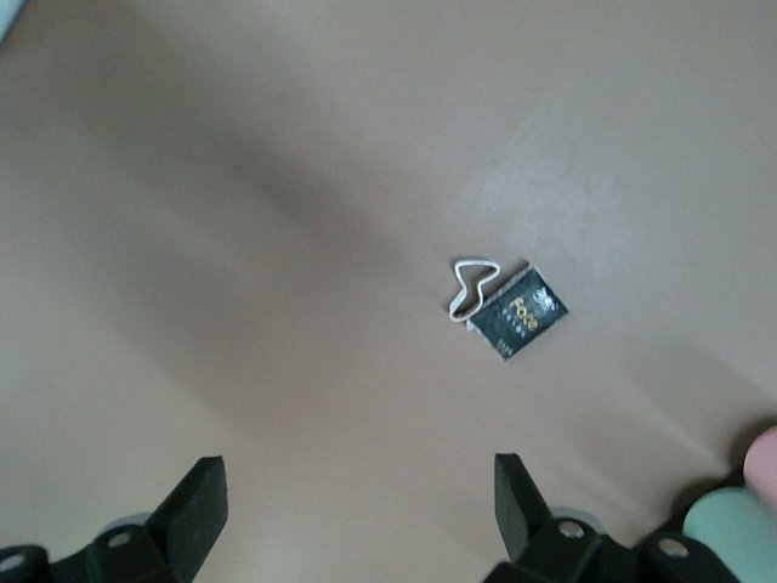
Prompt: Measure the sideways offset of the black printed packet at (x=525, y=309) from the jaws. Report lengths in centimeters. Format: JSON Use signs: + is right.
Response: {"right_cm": 13.0}

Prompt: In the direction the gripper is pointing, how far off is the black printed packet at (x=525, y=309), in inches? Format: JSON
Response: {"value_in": 9.8}

